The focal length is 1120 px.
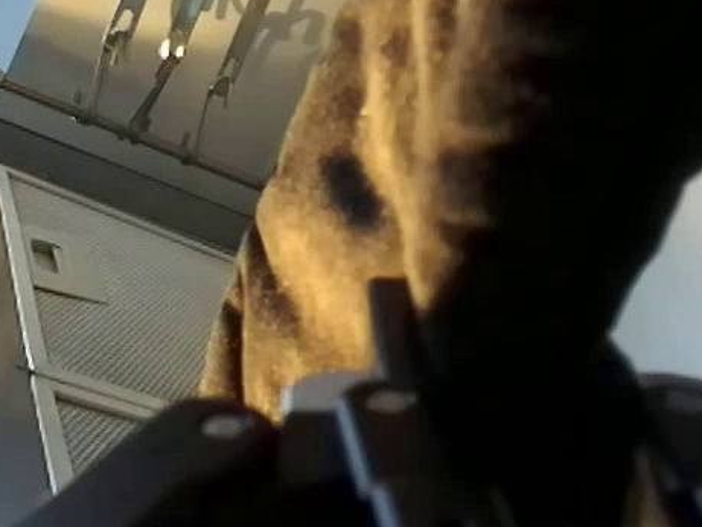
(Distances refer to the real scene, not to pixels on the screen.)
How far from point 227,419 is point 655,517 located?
4.4 centimetres

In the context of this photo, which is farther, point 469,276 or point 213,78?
point 213,78

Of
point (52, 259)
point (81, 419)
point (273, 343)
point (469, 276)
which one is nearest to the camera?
point (469, 276)

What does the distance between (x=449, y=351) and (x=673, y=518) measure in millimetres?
37

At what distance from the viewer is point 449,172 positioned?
0.129 metres

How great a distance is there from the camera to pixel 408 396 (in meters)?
0.128

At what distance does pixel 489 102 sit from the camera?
0.403 ft

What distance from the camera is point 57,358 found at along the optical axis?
1.553ft

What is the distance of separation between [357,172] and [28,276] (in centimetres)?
40.1

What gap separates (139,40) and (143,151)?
8.1 centimetres

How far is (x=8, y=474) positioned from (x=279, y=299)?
8.99 inches

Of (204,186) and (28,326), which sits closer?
(28,326)

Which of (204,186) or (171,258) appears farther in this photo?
(204,186)

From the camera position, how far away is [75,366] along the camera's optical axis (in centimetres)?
47.6

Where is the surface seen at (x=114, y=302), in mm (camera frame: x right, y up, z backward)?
(-120, -20, -559)

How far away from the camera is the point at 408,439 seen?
11.9cm

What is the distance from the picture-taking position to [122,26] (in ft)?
2.535

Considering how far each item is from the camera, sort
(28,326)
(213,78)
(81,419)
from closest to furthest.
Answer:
(81,419)
(28,326)
(213,78)

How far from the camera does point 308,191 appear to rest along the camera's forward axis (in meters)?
0.181

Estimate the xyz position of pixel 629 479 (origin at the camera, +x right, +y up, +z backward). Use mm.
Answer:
(30, -23, -125)

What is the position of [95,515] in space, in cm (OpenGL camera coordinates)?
(-2.4, -2.3, -10.3)

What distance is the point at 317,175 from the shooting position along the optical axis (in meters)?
0.179
